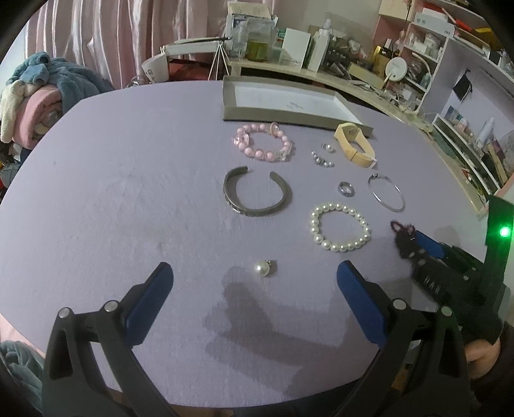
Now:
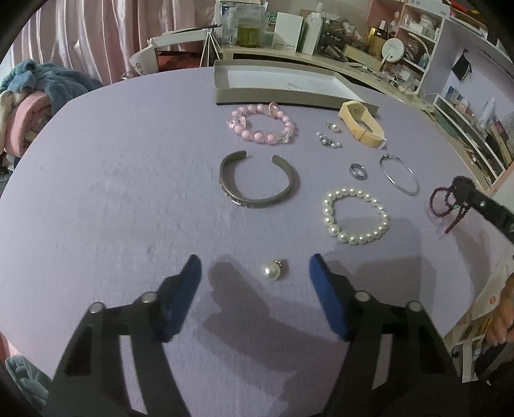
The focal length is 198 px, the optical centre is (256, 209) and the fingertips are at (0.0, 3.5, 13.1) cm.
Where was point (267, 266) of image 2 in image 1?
[259, 264]
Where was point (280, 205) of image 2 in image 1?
[274, 215]
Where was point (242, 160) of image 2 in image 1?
[243, 174]
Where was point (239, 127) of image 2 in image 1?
[243, 144]
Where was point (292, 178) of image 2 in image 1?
[286, 193]
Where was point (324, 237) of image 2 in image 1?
[309, 244]
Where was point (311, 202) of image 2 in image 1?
[300, 214]
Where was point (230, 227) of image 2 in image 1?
[230, 231]
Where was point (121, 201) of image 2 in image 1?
[135, 202]
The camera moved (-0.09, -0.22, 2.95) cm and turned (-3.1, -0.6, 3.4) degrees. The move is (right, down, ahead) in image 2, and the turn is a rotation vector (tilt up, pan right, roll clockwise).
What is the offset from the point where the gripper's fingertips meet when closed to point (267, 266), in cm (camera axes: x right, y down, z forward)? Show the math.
Match in image 1: (259, 264)
Lens distortion: small
With the camera's turn undone = (259, 264) rotated by (3.1, 0.6, -3.4) degrees = (264, 252)
Parallax in y = 252 − 266 = -14 px
Pixels from centre = 252 − 209 = 43 px
Depth = (focal length × move down − pixels from centre × move ahead) ÷ parallax = (198 × (-0.22) − 43 × 2.95) ÷ (-14) = (-43.56 − 126.85) ÷ (-14) = -170.41 ÷ (-14) = 12.2 cm
Right of the camera = (x − centre x) × depth ÷ focal length = (267 − 256) × 12.2 ÷ 198 = 0.7 cm
Down from the camera = (y − centre y) × depth ÷ focal length = (266 − 209) × 12.2 ÷ 198 = 3.5 cm
From the fingertips = (right, down, depth) − fingertips = (0.7, 3.5, 12.2) − (0.0, 3.5, 13.1) = (0.7, 0.0, -0.9) cm
If I closed now, would that point be between the fingertips? yes
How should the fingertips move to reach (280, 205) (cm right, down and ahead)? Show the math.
Match in image 1: (274, 215)
Lens distortion: small
With the camera's turn undone = (274, 215) rotated by (3.1, 0.6, -3.4) degrees = (276, 203)
Parallax in x = 276 − 280 = -4 px, too small to triangulate
Depth ≈ 16.6 cm
Right of the camera = (x − centre x) × depth ÷ focal length = (280 − 256) × 16.6 ÷ 198 = 2.0 cm
Down from the camera = (y − centre y) × depth ÷ focal length = (205 − 209) × 16.6 ÷ 198 = -0.3 cm
From the fingertips = (right, down, depth) − fingertips = (2.0, -0.3, 16.6) − (0.0, 3.5, 13.1) = (2.0, -3.8, 3.5) cm
If I closed now, would that point be between the fingertips? no
